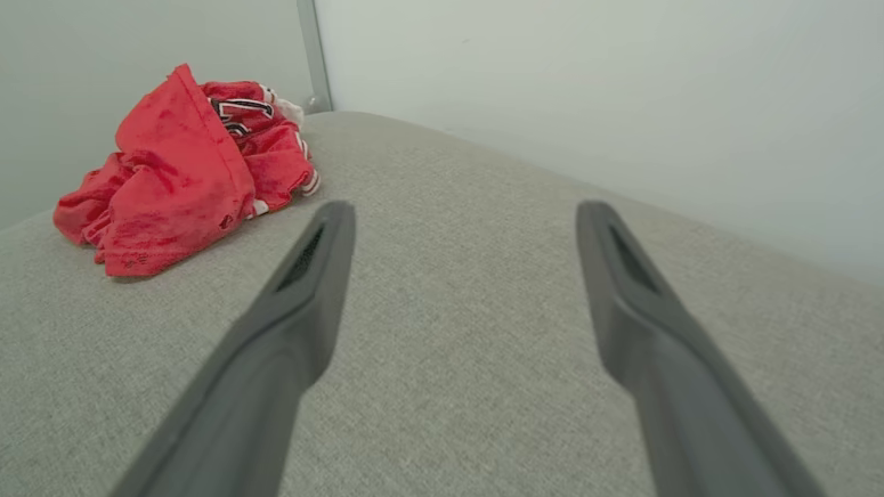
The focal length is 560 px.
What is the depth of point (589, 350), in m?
0.294
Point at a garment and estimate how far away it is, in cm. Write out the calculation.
Pixel: (210, 166)
Endpoints: (57, 227), (281, 110)
Size in the image = sqrt((281 - 57)**2 + (227 - 110)**2) = 253 px
Real size ~ 19.7 cm
Depth = focal length * real size / size in the image = 560 * 19.7 / 253 = 43.6 cm
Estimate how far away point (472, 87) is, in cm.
74.9
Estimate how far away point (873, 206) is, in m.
0.469
